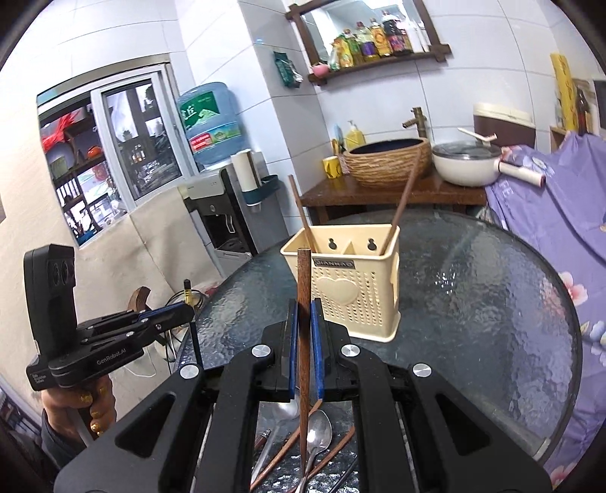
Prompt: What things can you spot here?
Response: Cream basket, brown sticks, spoons, glass table, water dispenser, basin, white pan, mirror, bottles, purple floral cloth, handheld black device.

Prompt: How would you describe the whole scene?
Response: A black gripper reaches over a dark glass table, holding a brown stick near a cream basket that has more sticks in it, with spoons lying on the table below. Behind the table are a woven-looking basin with a faucet, a white lidded pan and a mirror with bottles on its ledge. A water dispenser and a window are on the left, where a hand holds another black device, and a purple floral cloth hangs on the right.

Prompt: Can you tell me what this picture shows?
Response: A black gripper holds a brown stick upright over a glass table with a cream plastic basket on it, in a white-tiled room with a sink and a water dispenser.

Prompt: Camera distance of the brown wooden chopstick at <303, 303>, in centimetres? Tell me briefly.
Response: The range from the camera to the brown wooden chopstick at <303, 303> is 12.0 centimetres.

